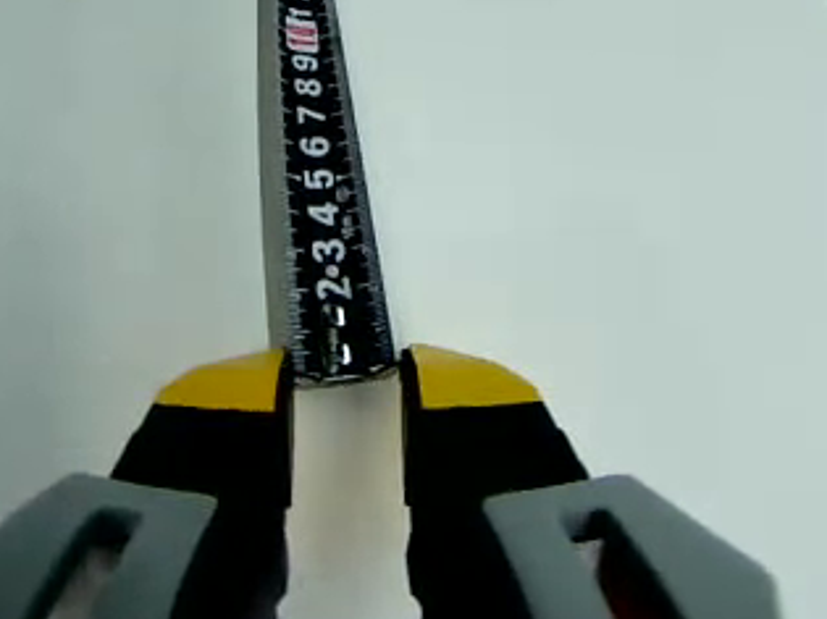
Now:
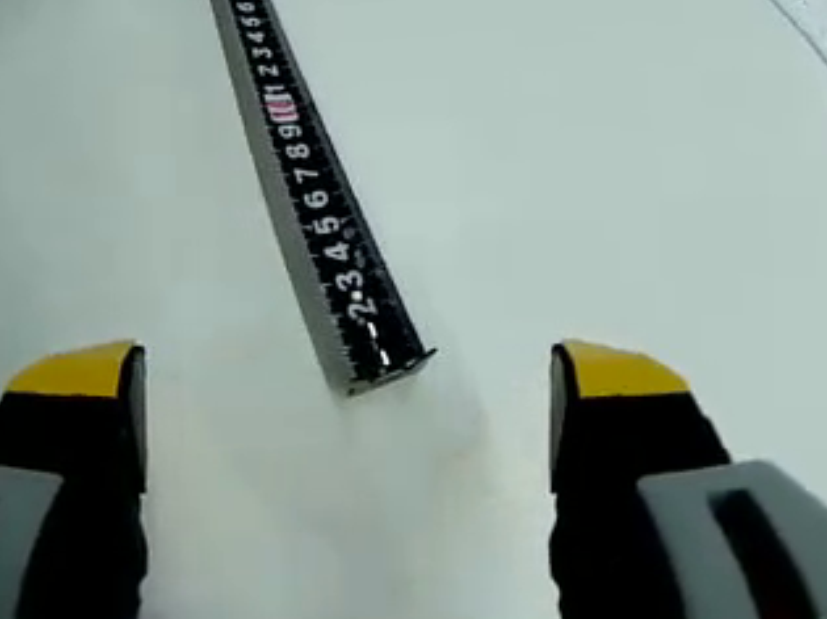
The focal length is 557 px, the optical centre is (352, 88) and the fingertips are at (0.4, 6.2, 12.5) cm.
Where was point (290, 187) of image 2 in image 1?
[287, 126]
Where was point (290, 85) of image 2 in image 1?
[318, 13]
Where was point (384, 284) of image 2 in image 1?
[368, 264]
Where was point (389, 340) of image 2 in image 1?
[356, 332]
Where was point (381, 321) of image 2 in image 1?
[353, 308]
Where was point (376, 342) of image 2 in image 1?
[340, 332]
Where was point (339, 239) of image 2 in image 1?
[330, 200]
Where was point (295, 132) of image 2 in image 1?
[310, 65]
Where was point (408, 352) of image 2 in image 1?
[375, 354]
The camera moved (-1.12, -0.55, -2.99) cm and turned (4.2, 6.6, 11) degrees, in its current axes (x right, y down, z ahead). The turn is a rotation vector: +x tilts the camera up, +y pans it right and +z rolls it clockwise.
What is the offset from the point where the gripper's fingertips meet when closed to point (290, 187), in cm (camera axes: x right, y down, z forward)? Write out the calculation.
Match in image 1: (287, 126)
Lens distortion: small
Corrected for the turn = (287, 126) rotated by (-4.2, -6.6, -11) degrees = (233, 187)
Disparity in x = 233 - 290 = -57 px
Pixels from centre = 233 - 352 = -119 px
Depth = (focal length * move right - pixels from centre * move ahead) / disparity = (557 * (-1.12) - (-119) * (-2.99)) / (-57) = (-623.84 - 355.81) / (-57) = -979.65 / (-57) = 17.2 cm
Right of the camera = (x - centre x) * depth / focal length = (290 - 352) * 17.2 / 557 = -1.9 cm
Down from the camera = (y - centre y) * depth / focal length = (187 - 88) * 17.2 / 557 = 3.1 cm
Offset = (right, down, depth) - fingertips = (-1.9, 3.1, 17.2) - (0.4, 6.2, 12.5) = (-2.3, -3.1, 4.7) cm
Between the fingers? no
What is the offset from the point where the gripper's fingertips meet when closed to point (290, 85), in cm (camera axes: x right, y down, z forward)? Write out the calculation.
Match in image 1: (318, 13)
Lens distortion: small
Corrected for the turn = (318, 13) rotated by (-4.2, -6.6, -11) degrees = (244, 67)
Disparity in x = 244 - 290 = -46 px
Pixels from centre = 244 - 352 = -108 px
Depth = (focal length * move right - pixels from centre * move ahead) / disparity = (557 * (-1.12) - (-108) * (-2.99)) / (-46) = (-623.84 - 322.92) / (-46) = -946.76 / (-46) = 20.6 cm
Right of the camera = (x - centre x) * depth / focal length = (290 - 352) * 20.6 / 557 = -2.3 cm
Down from the camera = (y - centre y) * depth / focal length = (85 - 88) * 20.6 / 557 = -0.1 cm
Offset = (right, down, depth) - fingertips = (-2.3, -0.1, 20.6) - (0.4, 6.2, 12.5) = (-2.7, -6.3, 8.1) cm
Between the fingers? no
